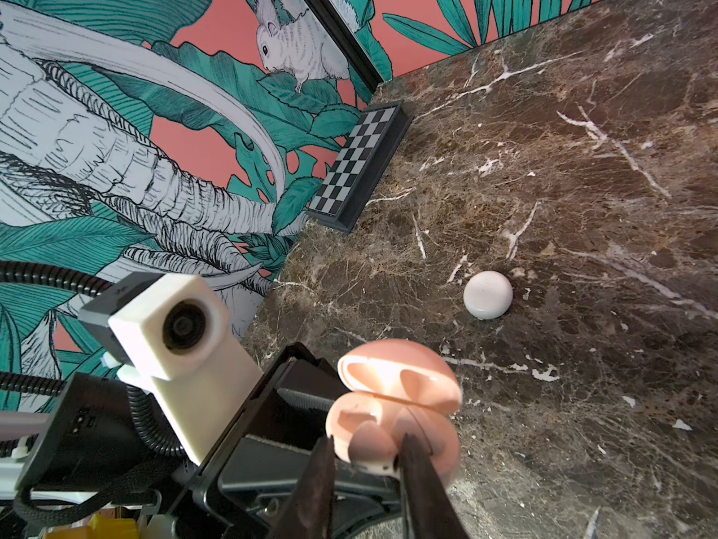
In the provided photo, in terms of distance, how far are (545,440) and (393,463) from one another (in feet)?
0.730

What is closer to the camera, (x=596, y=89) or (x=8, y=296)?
(x=596, y=89)

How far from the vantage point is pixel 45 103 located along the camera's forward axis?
1.526 feet

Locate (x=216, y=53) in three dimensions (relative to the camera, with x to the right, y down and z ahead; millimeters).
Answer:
(-268, -380, 585)

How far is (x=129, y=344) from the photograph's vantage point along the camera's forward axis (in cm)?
11.7

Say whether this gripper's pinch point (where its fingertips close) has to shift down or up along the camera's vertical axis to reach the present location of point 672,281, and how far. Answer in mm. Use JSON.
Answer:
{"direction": "up", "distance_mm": 45}

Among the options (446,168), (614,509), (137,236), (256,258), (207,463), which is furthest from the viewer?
(256,258)

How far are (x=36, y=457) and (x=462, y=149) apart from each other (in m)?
0.511

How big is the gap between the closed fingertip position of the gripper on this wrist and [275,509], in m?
0.067

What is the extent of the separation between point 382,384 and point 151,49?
26.43 inches

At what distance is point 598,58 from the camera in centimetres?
36.8

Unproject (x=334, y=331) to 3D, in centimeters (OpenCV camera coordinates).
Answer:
(-3.9, 9.3, 47.3)

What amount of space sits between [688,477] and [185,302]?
31.2 cm

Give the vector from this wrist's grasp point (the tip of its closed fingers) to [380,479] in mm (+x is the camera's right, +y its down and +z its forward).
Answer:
(7, 15, 10)

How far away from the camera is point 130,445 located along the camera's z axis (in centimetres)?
17.4

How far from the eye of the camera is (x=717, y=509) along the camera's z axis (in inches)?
6.83

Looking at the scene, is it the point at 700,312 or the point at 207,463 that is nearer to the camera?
the point at 207,463

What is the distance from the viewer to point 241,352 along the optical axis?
0.167 m

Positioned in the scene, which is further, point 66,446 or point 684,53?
point 684,53

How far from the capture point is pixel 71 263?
1.679ft

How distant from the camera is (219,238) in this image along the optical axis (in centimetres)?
64.3

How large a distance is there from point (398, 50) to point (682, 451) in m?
0.757

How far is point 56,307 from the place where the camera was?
513mm

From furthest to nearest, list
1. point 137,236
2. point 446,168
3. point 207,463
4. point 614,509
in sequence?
point 137,236
point 446,168
point 614,509
point 207,463

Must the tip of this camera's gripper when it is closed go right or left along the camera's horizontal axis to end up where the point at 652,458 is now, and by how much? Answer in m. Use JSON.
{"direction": "right", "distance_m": 0.202}

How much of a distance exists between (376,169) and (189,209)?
14.64 inches

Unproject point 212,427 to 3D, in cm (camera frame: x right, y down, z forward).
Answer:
(-7.4, 7.5, 15.1)
